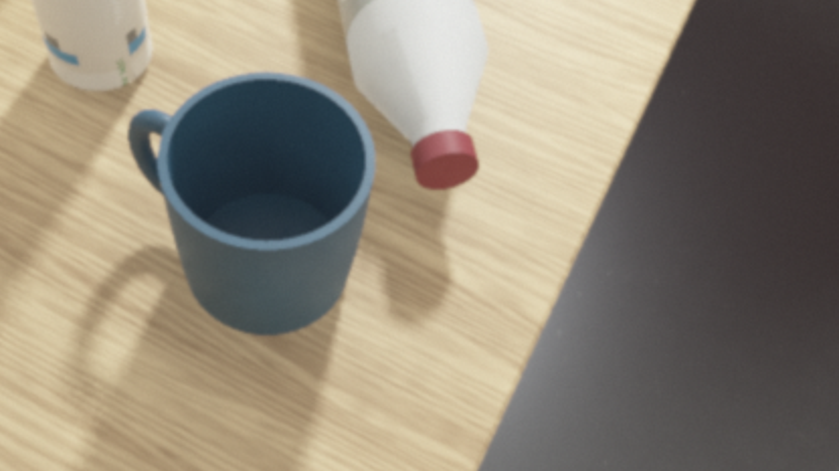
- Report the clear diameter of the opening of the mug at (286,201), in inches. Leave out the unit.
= 3.0
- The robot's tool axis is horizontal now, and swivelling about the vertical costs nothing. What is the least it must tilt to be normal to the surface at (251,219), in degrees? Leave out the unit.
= 90
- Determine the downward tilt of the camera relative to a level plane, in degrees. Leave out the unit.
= 58
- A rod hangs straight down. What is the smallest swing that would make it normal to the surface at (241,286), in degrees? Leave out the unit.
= 88
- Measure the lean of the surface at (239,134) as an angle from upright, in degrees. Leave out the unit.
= 2
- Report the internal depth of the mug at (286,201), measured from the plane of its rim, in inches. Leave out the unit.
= 3.2
